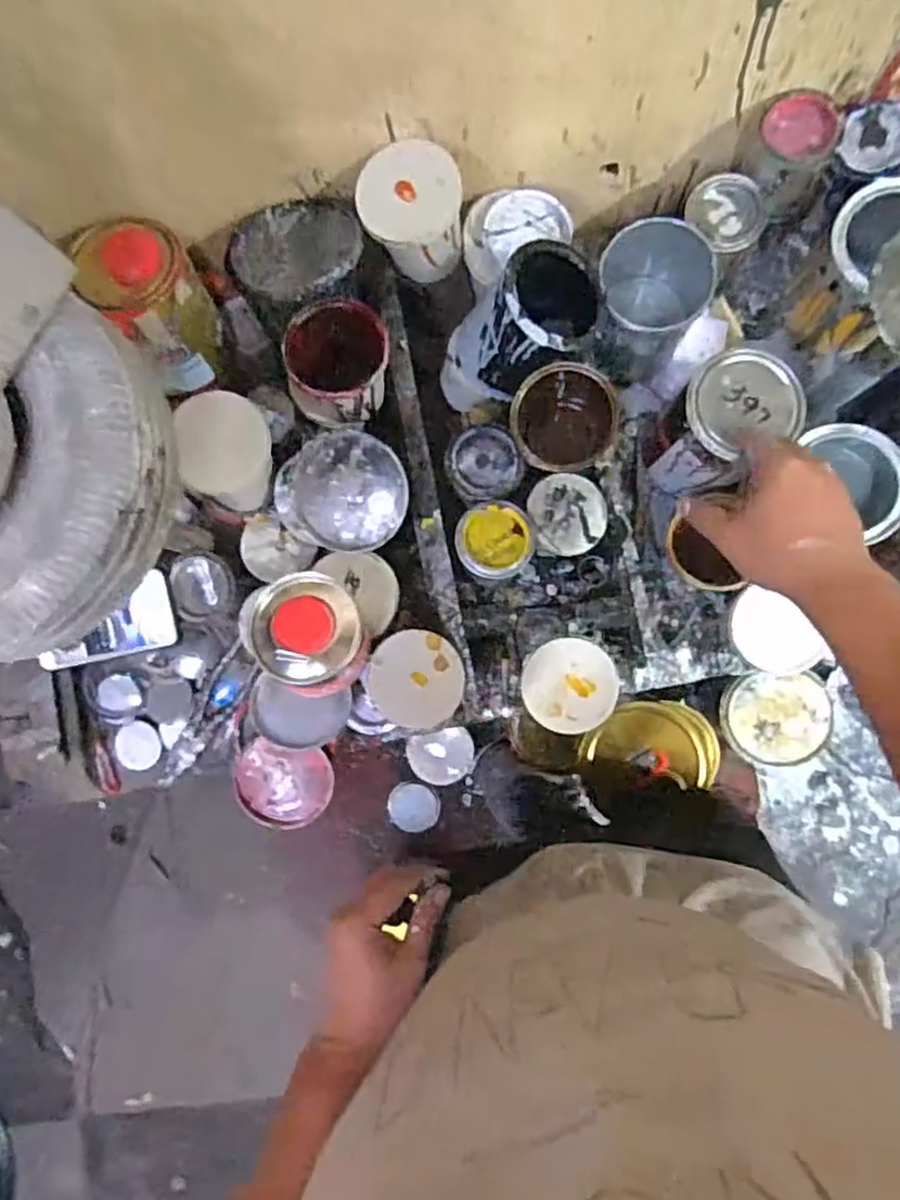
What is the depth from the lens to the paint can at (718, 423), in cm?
68.9
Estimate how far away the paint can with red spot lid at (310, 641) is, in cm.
63.4
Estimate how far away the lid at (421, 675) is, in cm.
66.6
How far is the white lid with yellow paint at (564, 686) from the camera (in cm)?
67.3
